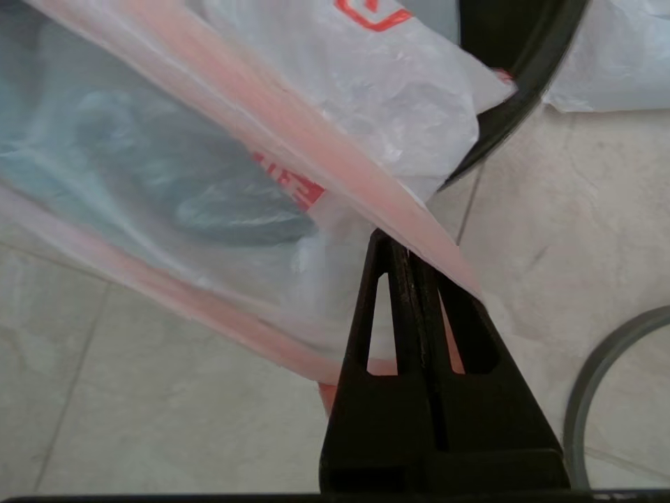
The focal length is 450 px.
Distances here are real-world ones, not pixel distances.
Calculate the distance from point (63, 273) to point (107, 387). A rough figure will do. Tell me briefly.
Answer:
Somewhere around 5 inches.
Need depth of point (63, 273) from the camera. A rough figure will do. Answer in a sentence.
Answer:
I'd say 18 inches.
Estimate how far from the lens point (192, 397) is. A rough figure will do. Tell me briefly.
Answer:
Maybe 17 inches.
Next, the distance between point (602, 181) and point (196, 338). A rough figure will do. Tell me briefly.
Answer:
Just about 16 inches.
Estimate the distance that separates point (192, 397) and point (599, 220). A rough figure will do. Tell me briefly.
Answer:
About 16 inches apart.
